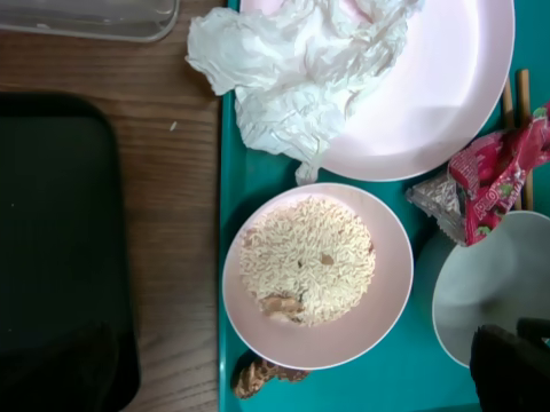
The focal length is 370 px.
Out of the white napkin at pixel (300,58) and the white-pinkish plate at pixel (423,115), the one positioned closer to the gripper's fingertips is the white napkin.
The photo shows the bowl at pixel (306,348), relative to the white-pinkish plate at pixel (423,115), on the left.
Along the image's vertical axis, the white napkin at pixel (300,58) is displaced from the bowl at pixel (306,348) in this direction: up.
